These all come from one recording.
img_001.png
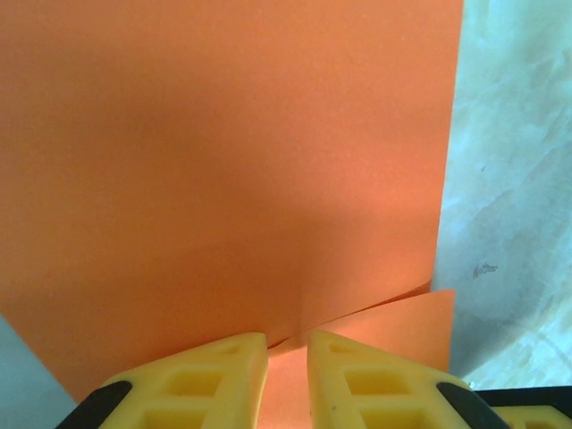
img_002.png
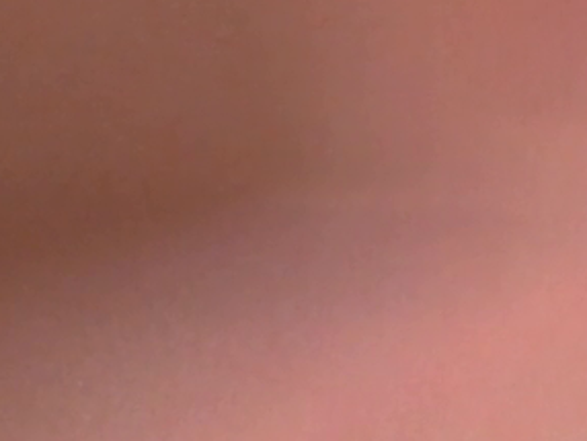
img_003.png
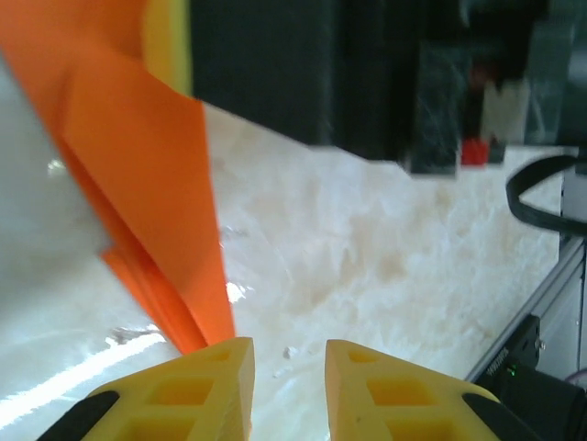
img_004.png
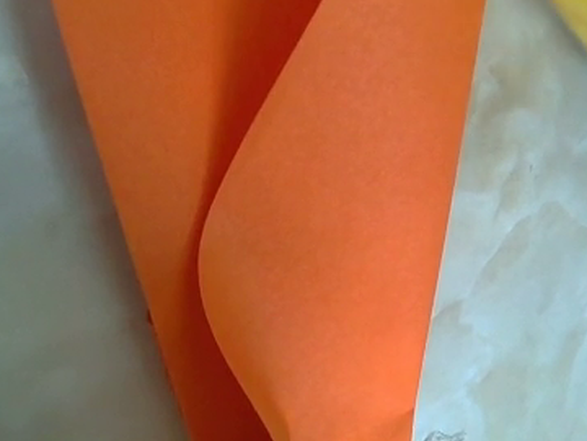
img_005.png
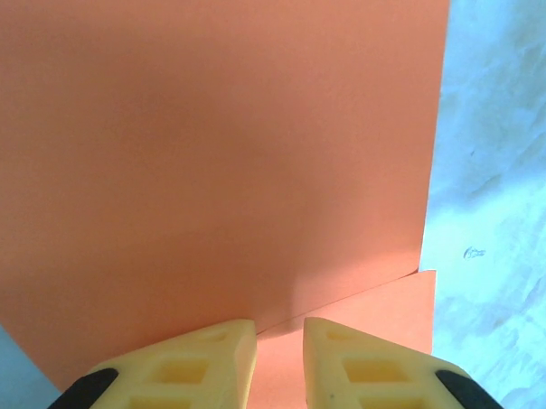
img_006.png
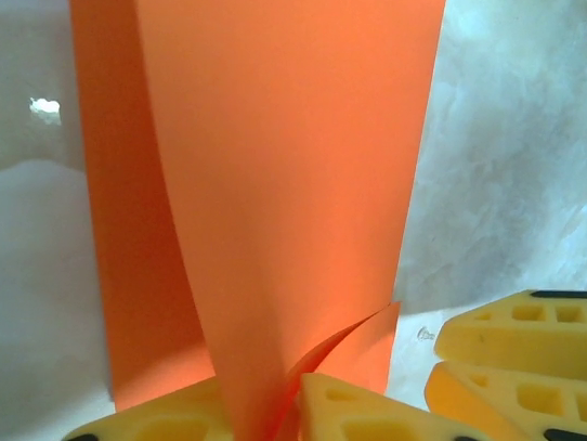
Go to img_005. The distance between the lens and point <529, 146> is 12 centimetres.
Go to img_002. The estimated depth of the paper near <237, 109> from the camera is 11 centimetres.
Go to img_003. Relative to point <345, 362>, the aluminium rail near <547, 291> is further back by 37 centimetres.
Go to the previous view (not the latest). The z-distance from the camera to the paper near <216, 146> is 7 centimetres.
